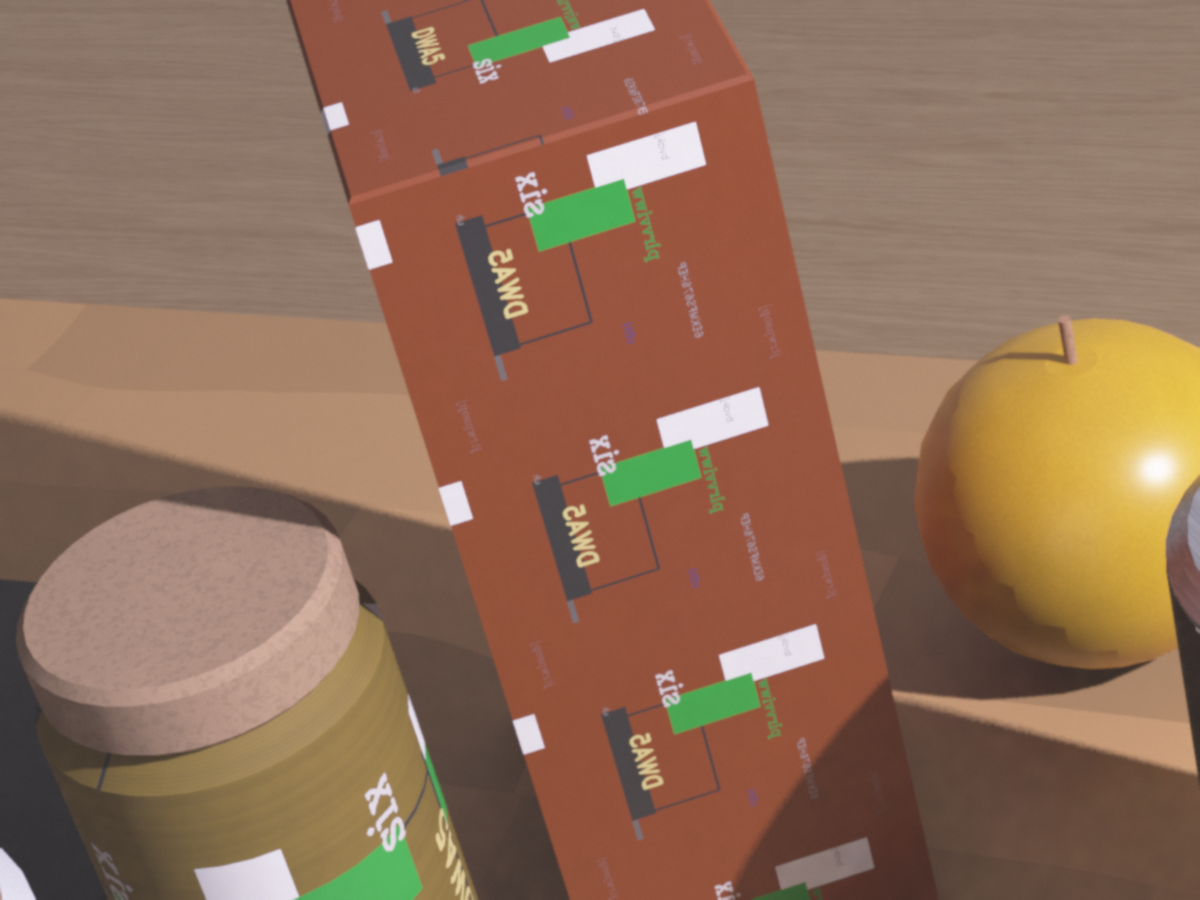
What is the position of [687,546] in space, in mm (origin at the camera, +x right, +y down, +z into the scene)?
(15, 17, 545)

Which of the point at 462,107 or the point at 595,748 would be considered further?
the point at 595,748

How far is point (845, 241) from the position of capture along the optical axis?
2.49m

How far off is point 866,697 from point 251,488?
117 millimetres

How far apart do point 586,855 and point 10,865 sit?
133mm

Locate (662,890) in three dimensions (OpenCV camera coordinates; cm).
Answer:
(1.2, 8.2, 58.6)

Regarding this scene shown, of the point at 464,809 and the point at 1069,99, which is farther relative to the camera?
the point at 1069,99

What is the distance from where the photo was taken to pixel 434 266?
504 mm

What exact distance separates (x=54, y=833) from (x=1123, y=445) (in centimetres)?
23.8

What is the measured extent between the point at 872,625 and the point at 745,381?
60mm

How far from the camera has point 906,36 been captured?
2.73 metres

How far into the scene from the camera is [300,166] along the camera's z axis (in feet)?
9.15

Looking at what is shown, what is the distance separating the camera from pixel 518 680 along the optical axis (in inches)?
21.76

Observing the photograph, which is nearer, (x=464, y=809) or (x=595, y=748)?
(x=595, y=748)

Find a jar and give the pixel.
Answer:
(233,710)

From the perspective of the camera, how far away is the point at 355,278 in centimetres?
261.4

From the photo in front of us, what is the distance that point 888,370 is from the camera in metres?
0.75

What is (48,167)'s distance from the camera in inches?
113.89
